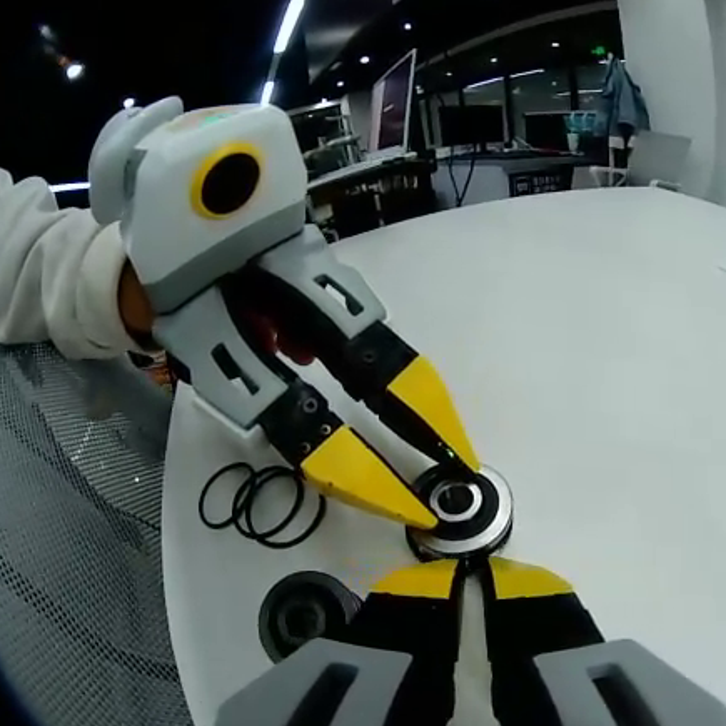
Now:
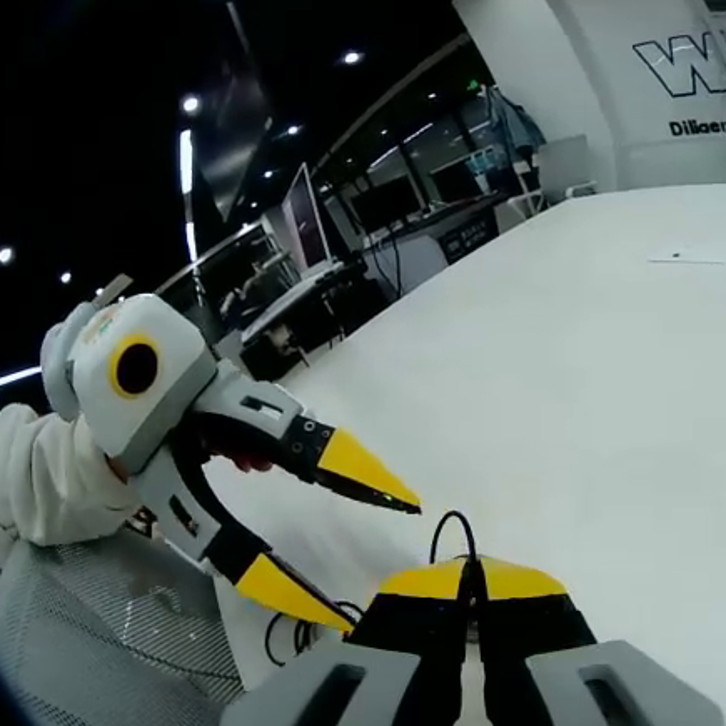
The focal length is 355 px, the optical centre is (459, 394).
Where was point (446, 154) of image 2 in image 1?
[547, 102]
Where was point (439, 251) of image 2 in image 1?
[507, 185]
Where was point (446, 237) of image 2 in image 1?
[517, 176]
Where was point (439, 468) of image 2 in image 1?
[455, 370]
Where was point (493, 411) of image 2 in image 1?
[528, 336]
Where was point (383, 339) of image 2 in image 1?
[430, 237]
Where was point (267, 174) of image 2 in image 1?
[364, 59]
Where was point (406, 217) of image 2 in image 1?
[486, 144]
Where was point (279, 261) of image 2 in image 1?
[345, 143]
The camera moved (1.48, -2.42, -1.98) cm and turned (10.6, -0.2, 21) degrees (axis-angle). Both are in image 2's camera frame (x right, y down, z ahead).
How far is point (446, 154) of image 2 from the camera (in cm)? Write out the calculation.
Match in image 1: (547, 102)
Lens distortion: too large to triangulate
Estimated depth ≈ 317.4 cm
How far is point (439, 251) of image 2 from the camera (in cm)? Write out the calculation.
Match in image 1: (507, 185)
Lens distortion: too large to triangulate
Estimated depth ≈ 199.8 cm
